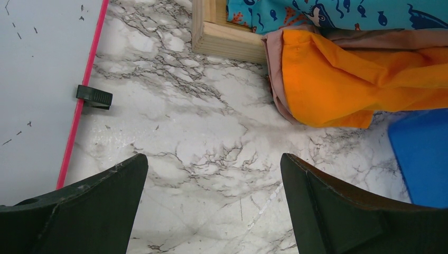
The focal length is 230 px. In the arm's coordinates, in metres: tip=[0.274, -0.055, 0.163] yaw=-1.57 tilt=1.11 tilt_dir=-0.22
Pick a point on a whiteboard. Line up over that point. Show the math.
Whiteboard: pixel (47, 27)
Going straight down, the gripper lands at: (170, 166)
Offset right in the picture ≈ -0.122 m
Offset up in the picture ≈ 0.110 m
Picture right, in the arm's axes = (cos(yaw), sin(yaw)) = (cos(-1.57), sin(-1.57)) = (0.001, -1.000)
Picture up, in the arm's axes = (-sin(yaw), cos(yaw)) = (1.000, 0.001)
Move = offset right × picture right + offset up × picture up = -0.122 × (0.001, -1.000) + 0.110 × (1.000, 0.001) = (0.110, 0.122) m
Target = tip + move = (0.274, -0.055) + (0.110, 0.122) = (0.384, 0.067) m
Length of the move = √(0.110² + 0.122²) = 0.164 m
Lined up to begin with (within 0.02 m)? 0.164 ≥ 0.02, so no
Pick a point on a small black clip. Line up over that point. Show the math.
Small black clip: pixel (97, 97)
Going straight down, the gripper lands at: (170, 166)
Offset right in the picture ≈ -0.082 m
Offset up in the picture ≈ 0.063 m
Picture right, in the arm's axes = (cos(yaw), sin(yaw)) = (cos(-1.57), sin(-1.57)) = (0.001, -1.000)
Picture up, in the arm's axes = (-sin(yaw), cos(yaw)) = (1.000, 0.001)
Move = offset right × picture right + offset up × picture up = -0.082 × (0.001, -1.000) + 0.063 × (1.000, 0.001) = (0.063, 0.082) m
Target = tip + move = (0.274, -0.055) + (0.063, 0.082) = (0.337, 0.027) m
Length of the move = √(0.063² + 0.082²) = 0.103 m
Lined up to begin with (within 0.02 m)? 0.103 ≥ 0.02, so no
